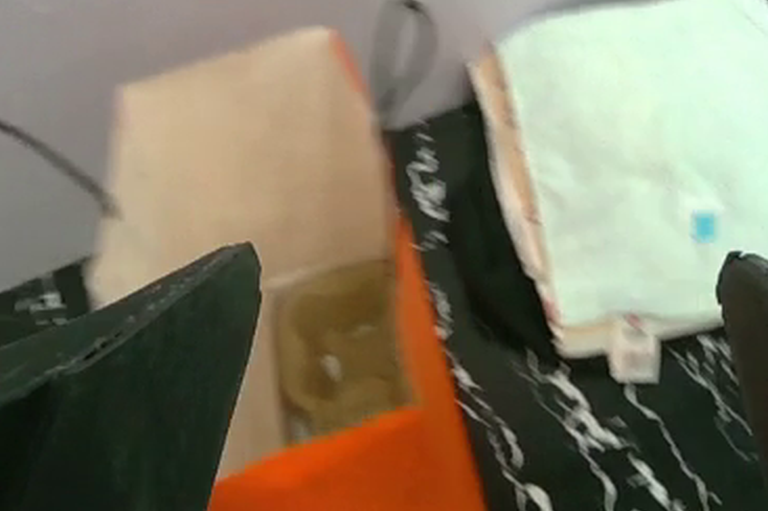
Prompt: teleop check: sideways distance from claw to the bag seen at (344, 505)?
Response: 6.2 centimetres to the left to line up with the bag seen at (344, 505).

